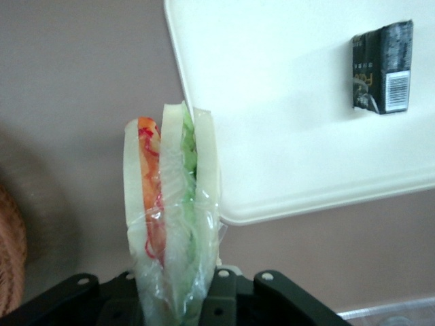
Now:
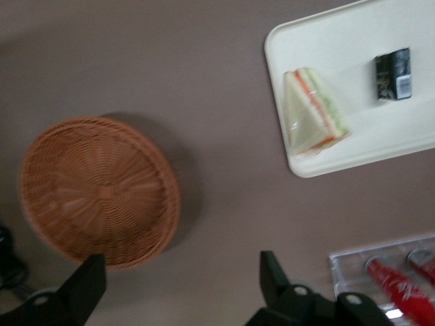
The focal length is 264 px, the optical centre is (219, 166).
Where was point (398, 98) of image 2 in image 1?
[386, 110]
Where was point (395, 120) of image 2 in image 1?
[377, 142]
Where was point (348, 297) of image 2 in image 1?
on the gripper
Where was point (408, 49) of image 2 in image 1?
[410, 23]
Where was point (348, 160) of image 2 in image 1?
[302, 199]
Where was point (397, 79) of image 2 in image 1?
[388, 76]
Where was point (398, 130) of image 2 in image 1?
[380, 158]
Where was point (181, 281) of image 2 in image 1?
out of view
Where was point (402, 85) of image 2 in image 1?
[394, 87]
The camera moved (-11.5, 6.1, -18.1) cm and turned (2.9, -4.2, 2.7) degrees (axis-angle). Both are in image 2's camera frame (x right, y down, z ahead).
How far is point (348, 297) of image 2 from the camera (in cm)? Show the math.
Match in image 1: it moves with the camera, so can't triangulate
Estimated depth ≈ 9.9 cm
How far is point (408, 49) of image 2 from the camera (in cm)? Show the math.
Match in image 1: (410, 23)
Lens distortion: small
Without the rotation = (410, 23) rotated by (-2.9, 4.2, -2.7) degrees = (428, 23)
Parallax in y = 23 - 49 = -26 px
Pixels from centre = 23 - 166 = -143 px
Depth = (focal length · move down - pixels from centre · move ahead) / parallax = (264 · 6.1 - (-143) · (-18.1)) / (-26) = (1610.4 - 2588.3) / (-26) = -977.9 / (-26) = 37.6 cm
